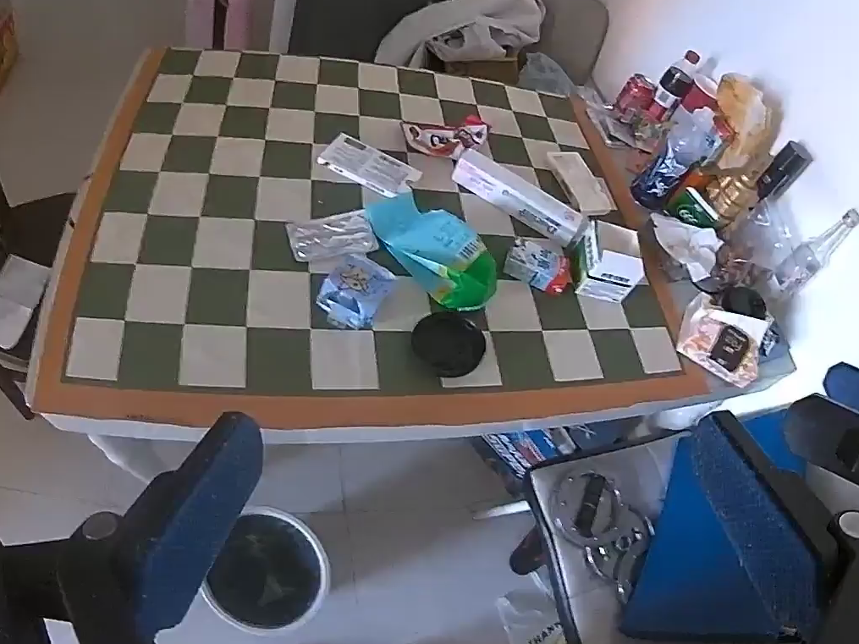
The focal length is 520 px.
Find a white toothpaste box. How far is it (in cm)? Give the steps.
Location: (479, 174)
Edge pixels: (457, 161), (578, 233)
Size in pixels = sqrt((578 - 457)**2 + (233 - 161)**2) = 141 px
Actual size ~ 21.8 cm
Distance = focal length * actual size / size in pixels = 520 * 21.8 / 141 = 80.4 cm
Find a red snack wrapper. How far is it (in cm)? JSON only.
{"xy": [437, 140], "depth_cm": 85.6}
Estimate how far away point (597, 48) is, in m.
1.518
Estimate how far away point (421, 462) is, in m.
1.273
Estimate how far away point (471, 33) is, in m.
1.367
